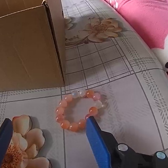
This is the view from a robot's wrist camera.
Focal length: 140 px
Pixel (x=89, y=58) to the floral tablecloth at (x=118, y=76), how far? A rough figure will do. Just about 6cm.
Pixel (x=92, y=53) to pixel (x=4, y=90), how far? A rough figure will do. Just about 15cm.
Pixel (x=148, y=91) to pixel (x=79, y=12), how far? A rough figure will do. Just about 26cm.
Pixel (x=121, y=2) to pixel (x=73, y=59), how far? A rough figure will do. Just about 25cm.
